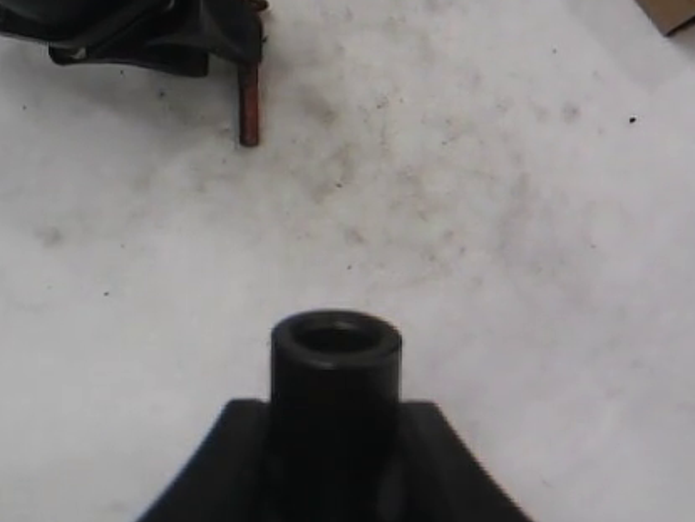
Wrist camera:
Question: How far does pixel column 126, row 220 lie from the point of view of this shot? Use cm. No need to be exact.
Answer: 37 cm

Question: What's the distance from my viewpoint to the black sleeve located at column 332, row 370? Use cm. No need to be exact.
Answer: 10 cm

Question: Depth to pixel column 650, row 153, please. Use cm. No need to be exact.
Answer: 41 cm

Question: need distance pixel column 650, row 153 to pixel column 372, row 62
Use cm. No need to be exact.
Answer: 14 cm

